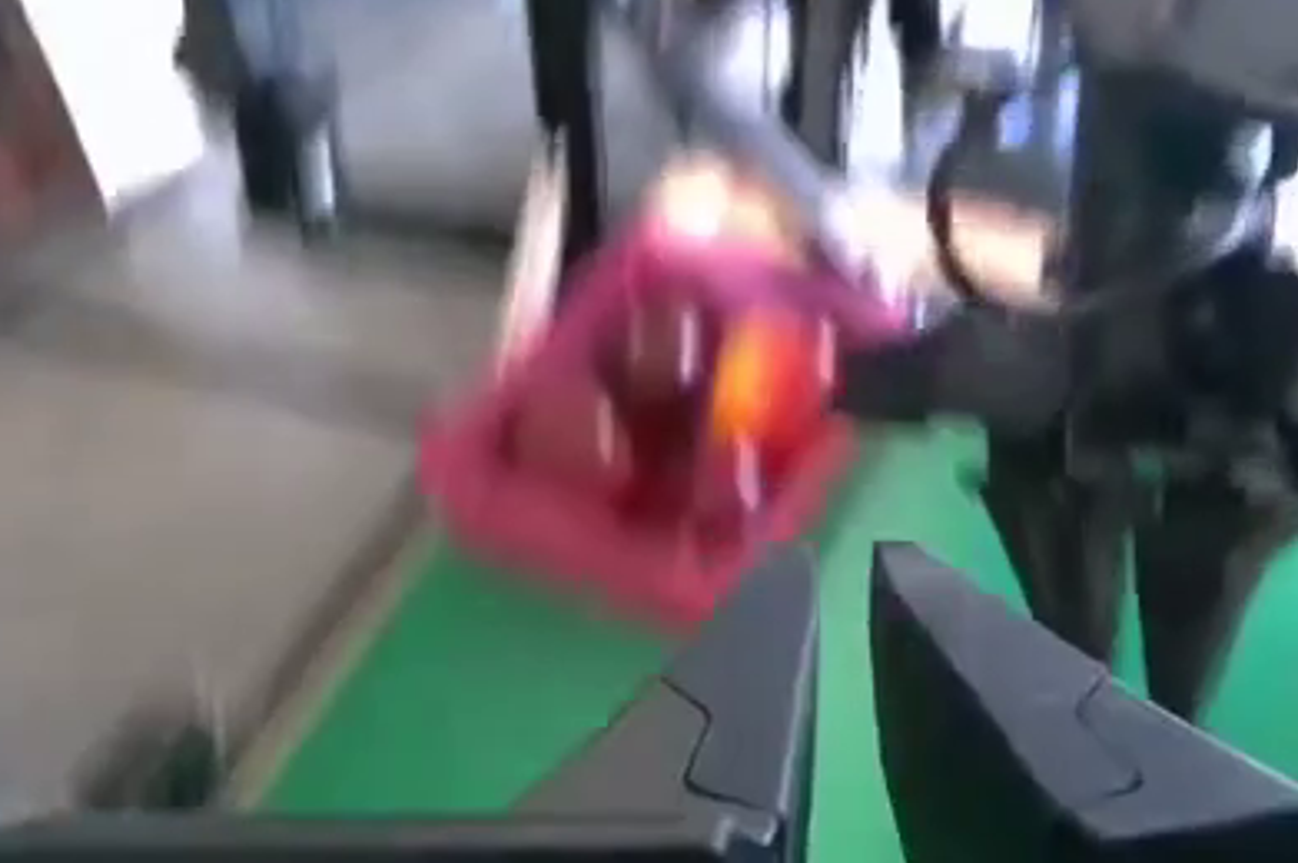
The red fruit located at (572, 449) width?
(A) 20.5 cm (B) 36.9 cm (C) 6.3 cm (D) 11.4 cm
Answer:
C
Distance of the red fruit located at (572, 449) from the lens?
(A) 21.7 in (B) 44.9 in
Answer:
A
